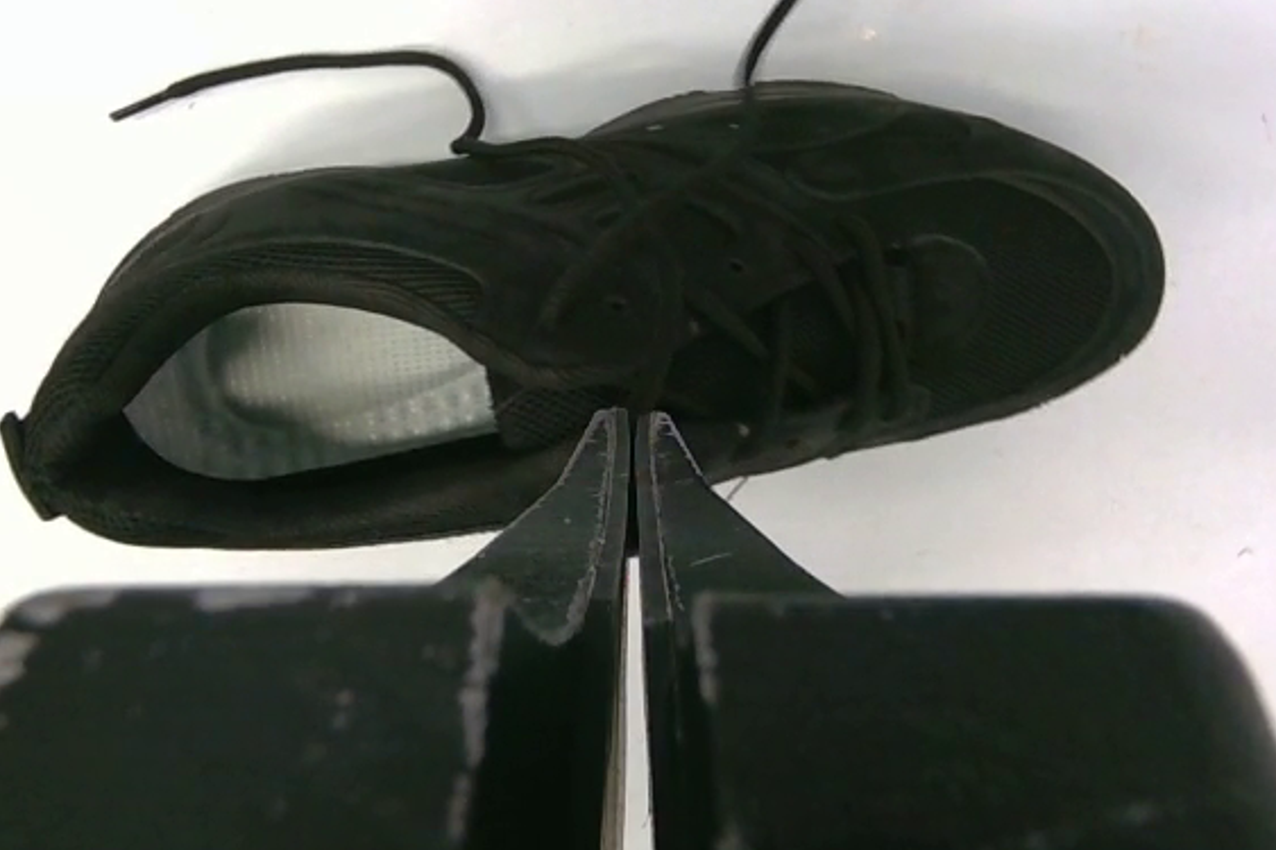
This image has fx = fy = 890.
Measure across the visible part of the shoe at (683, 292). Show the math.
Actual size ~ 25.8 cm
Opposite edges: (4, 426), (1136, 204)
Size in the image = sqrt((1136 - 4)**2 + (426 - 204)**2) = 1154 px
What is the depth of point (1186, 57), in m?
0.275
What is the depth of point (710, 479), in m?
0.190
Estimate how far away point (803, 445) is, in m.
0.198
